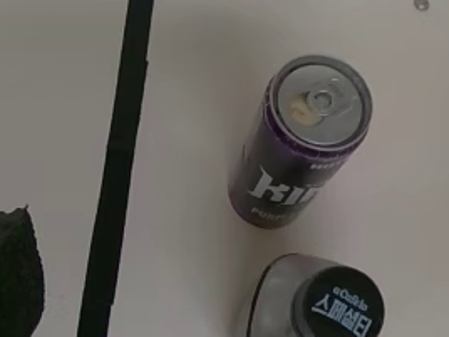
To grasp the can at 299,141, the gripper must open about 0.05 m.
